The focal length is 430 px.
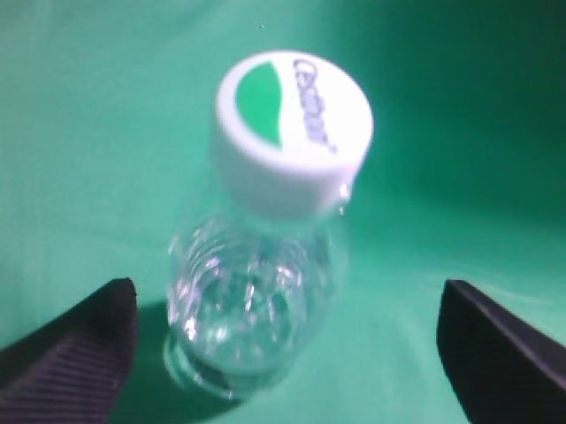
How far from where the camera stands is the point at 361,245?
271 millimetres

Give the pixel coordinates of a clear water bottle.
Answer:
(251,299)

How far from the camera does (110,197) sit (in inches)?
10.63

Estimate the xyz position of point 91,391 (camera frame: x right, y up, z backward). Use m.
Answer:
(-0.043, -0.044, -0.098)

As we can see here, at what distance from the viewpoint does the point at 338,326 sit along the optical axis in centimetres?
24.3

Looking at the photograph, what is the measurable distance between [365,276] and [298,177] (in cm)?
19.8

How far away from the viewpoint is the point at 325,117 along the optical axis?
0.079 meters

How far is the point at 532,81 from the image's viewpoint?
0.376m

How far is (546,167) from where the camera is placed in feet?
1.063

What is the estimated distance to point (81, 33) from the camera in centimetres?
34.2

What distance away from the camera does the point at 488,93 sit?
360 mm

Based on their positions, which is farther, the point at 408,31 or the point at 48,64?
the point at 408,31

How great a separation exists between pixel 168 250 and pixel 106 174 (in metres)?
0.068

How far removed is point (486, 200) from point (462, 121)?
0.072 m

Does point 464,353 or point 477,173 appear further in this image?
point 477,173

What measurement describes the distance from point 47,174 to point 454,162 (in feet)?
0.900

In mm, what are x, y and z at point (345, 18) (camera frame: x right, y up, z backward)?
(56, 161, -391)

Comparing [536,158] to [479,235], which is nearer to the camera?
[479,235]
